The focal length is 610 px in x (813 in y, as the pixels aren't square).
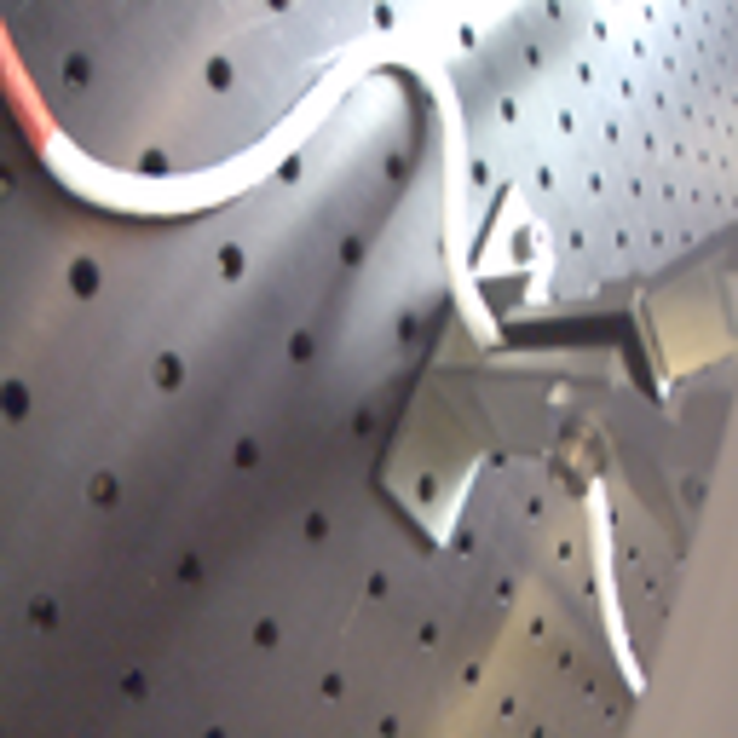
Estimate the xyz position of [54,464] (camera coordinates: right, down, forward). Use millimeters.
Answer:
(-68, 14, 116)

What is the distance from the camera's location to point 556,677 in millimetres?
220

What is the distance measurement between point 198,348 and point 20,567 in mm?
55

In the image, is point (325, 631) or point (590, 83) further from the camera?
point (590, 83)

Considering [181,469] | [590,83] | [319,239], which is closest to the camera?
[181,469]

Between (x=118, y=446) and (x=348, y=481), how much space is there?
0.062 metres

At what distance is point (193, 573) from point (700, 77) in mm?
331

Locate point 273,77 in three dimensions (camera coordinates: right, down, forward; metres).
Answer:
(-0.026, -0.057, 0.146)

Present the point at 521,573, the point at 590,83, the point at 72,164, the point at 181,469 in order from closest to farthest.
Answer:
the point at 72,164 < the point at 181,469 < the point at 521,573 < the point at 590,83

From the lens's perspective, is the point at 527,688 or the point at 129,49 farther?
the point at 527,688

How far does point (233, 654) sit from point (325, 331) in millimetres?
66

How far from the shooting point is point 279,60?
14.7 centimetres

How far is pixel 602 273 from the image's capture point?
9.22 inches

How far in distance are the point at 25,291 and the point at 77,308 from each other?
1.2 cm

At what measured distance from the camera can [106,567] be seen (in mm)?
123

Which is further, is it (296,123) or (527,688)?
(527,688)

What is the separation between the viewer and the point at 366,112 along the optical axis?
16.3 cm

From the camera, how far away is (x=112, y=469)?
0.408 feet

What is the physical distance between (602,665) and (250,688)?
16.7 cm

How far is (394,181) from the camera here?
0.170 meters

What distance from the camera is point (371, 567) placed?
0.166m

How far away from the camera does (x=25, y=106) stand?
0.345 feet

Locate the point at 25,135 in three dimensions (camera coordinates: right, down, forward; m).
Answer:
(-0.073, -0.038, 0.109)
